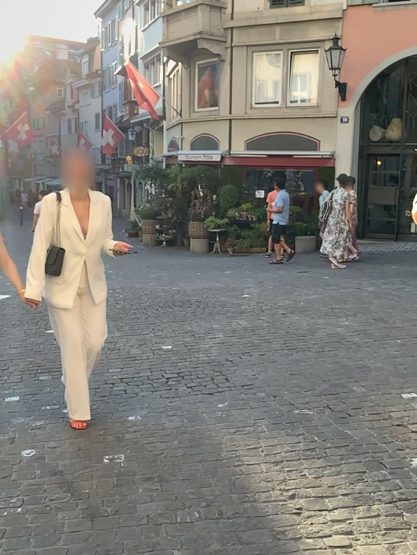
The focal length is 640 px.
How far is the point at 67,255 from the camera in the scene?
3.75 metres

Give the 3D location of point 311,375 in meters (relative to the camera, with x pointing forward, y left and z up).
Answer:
(4.75, -0.76, -0.72)

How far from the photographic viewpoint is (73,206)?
3.70 metres

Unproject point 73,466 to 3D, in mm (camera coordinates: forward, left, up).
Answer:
(3324, 694, -971)

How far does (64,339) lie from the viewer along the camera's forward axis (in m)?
3.80

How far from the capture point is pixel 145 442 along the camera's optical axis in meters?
3.62

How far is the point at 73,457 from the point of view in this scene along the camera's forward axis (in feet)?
11.3

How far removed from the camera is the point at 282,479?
3106 millimetres

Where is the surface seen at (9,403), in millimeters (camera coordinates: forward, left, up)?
(4378, 1347, -853)

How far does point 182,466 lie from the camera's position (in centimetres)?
328

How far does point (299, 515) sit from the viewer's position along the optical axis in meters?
2.75

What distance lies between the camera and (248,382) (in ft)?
15.3

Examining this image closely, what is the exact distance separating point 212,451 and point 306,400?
1.00 m
